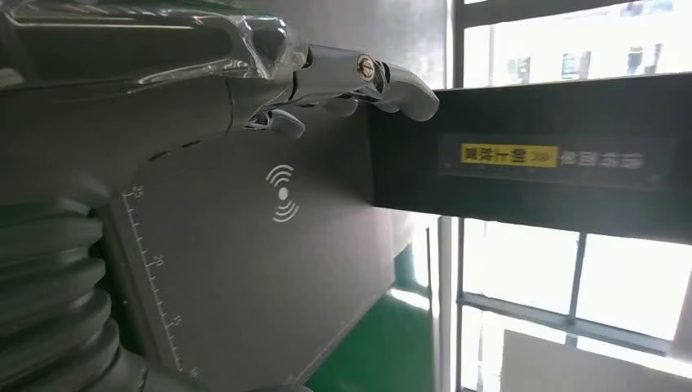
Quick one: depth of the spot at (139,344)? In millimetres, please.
206 millimetres.
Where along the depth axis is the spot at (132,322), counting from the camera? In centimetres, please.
The camera is 20.2 centimetres from the spot at (132,322).
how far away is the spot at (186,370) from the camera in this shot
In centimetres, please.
Depth: 22.9 centimetres.
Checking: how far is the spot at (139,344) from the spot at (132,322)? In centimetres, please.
Approximately 1.5 centimetres.
